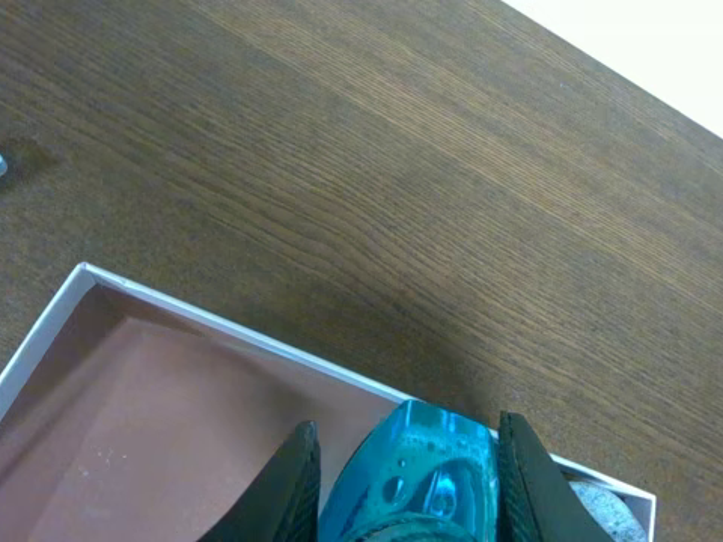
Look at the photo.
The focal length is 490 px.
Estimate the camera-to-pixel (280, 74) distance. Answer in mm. around 288 millimeters
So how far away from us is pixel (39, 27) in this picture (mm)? around 264 millimeters
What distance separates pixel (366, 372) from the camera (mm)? around 241 millimeters
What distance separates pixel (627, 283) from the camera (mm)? around 293 millimeters
